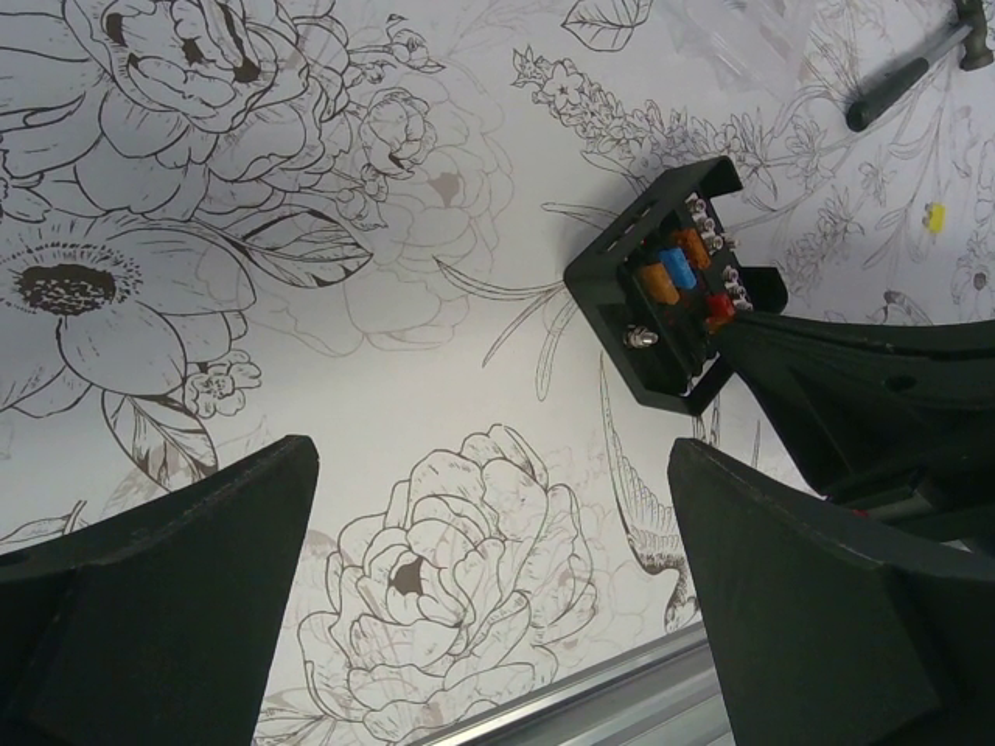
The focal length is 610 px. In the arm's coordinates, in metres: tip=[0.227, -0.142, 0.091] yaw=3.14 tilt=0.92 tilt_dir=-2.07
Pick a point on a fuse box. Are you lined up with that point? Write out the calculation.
Fuse box: pixel (669, 288)
Spot straight below the gripper: (356, 404)
Offset right in the image: about 0.125 m
Offset up in the image: about 0.043 m
Image right, in the arm's axes = (cos(yaw), sin(yaw)) = (cos(3.14), sin(3.14)) = (-1.000, 0.002)
Image up, in the arm's axes = (-sin(yaw), cos(yaw)) = (-0.002, -1.000)
Move = offset right * image right + offset up * image up = 0.125 * (-1.000, 0.002) + 0.043 * (-0.002, -1.000) = (-0.125, -0.043) m
New position = tip + move = (0.227, -0.142) + (-0.125, -0.043) = (0.102, -0.185) m
Distance to move = sqrt((-0.125)^2 + (-0.043)^2) = 0.132 m
Lined up (within 0.02 m)? 0.132 >= 0.02, so no
